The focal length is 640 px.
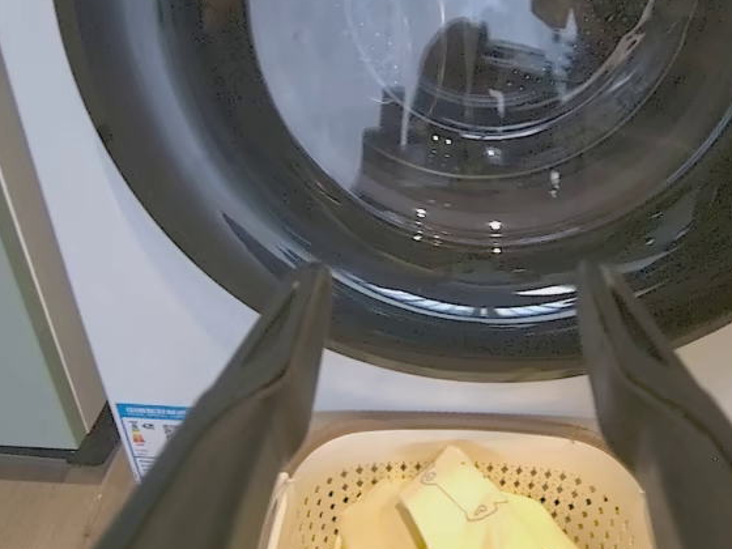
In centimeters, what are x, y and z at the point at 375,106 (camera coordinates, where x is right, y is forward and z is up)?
(0.6, 39.3, 10.3)

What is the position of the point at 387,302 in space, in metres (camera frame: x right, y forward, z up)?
(0.016, 0.440, -0.019)

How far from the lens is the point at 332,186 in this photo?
421mm

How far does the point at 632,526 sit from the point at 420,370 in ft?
0.707

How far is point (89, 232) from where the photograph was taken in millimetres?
465

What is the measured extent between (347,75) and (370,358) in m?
0.197

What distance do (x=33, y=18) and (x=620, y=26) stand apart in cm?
33.7

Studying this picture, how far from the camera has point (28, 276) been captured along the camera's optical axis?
1.645 ft

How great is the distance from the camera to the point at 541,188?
417 millimetres

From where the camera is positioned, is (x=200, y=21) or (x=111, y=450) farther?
(x=111, y=450)

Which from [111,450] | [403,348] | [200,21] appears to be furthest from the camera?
[111,450]

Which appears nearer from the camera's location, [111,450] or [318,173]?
[318,173]

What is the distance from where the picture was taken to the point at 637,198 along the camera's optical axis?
396 mm

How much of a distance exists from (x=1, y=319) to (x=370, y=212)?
0.303m

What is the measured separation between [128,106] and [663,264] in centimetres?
33.8

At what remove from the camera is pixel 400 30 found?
36.3cm

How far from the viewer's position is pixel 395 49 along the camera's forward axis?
37.0cm

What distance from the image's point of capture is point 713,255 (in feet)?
1.261

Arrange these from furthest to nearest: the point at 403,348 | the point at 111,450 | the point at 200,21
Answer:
the point at 111,450 > the point at 403,348 > the point at 200,21

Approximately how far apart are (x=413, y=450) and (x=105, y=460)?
318 mm

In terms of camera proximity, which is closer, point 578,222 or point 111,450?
point 578,222

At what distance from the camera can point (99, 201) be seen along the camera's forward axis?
448 mm

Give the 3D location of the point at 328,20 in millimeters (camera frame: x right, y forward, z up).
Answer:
(-22, 363, 146)
